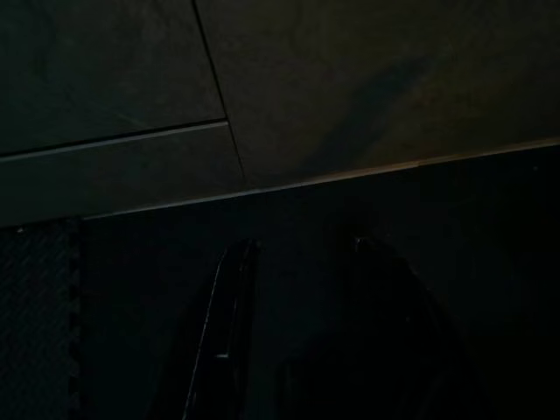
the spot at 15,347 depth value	70.4 centimetres
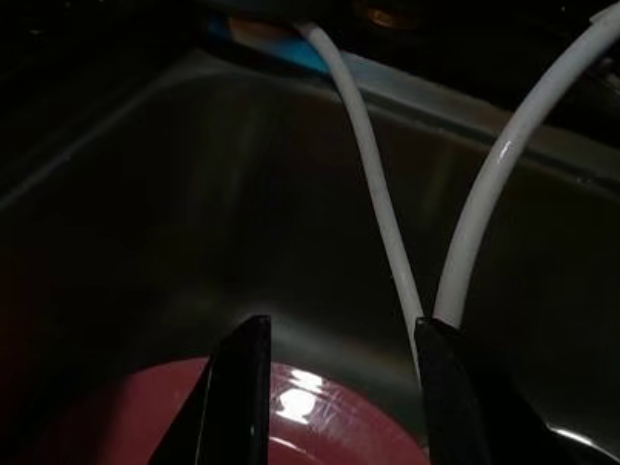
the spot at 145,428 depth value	29.1 centimetres
